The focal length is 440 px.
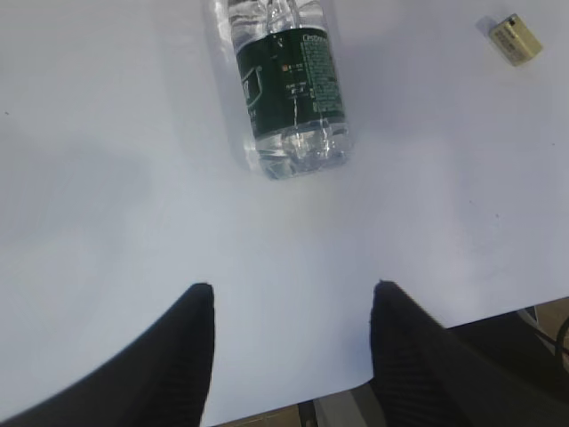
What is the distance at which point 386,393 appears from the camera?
0.347 ft

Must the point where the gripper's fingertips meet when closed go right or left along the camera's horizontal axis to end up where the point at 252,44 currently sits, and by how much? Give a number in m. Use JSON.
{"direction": "left", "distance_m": 0.021}

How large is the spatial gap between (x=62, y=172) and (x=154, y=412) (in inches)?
10.85

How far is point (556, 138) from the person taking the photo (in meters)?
0.323

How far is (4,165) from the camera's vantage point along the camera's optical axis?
30.3 centimetres

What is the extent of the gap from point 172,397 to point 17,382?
292mm

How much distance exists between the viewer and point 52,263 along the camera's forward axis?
1.004ft

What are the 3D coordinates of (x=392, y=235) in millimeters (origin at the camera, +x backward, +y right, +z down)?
(-318, 78, 26)

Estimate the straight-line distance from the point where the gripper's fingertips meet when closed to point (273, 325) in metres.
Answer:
0.203

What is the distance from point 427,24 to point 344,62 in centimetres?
6.6

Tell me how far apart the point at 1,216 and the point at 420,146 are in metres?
0.297

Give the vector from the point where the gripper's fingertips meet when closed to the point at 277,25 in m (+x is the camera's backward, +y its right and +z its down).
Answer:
(-0.136, -0.006, -0.133)

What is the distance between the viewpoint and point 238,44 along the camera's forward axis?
26.9 centimetres

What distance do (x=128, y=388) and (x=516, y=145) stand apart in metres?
0.324

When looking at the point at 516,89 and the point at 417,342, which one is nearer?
the point at 417,342

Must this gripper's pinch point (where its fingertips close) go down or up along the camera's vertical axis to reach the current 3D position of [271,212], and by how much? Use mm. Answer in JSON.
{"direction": "up", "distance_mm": 23}

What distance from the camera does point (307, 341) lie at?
31.5 centimetres

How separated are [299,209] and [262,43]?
4.59 inches

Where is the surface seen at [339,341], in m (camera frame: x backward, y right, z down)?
(-0.316, 0.039, 0.102)

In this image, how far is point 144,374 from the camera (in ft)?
0.246

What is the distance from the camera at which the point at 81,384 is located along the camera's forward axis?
0.072m

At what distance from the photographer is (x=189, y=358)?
0.306 ft

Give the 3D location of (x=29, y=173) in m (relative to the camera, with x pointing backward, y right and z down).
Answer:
(-0.304, -0.176, -0.018)

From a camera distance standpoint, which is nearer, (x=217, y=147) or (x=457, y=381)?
(x=457, y=381)

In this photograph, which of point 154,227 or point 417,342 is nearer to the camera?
point 417,342
